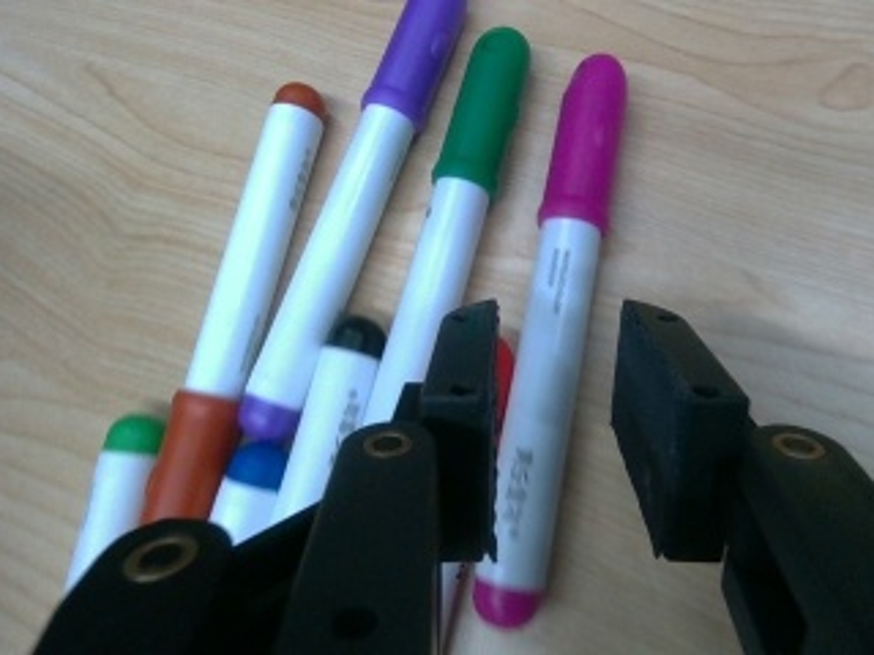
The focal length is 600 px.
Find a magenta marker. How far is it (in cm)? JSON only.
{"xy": [564, 293], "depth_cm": 13.4}
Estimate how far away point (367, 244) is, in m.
0.15
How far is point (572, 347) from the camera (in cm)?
13.3
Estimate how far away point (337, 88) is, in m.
0.18
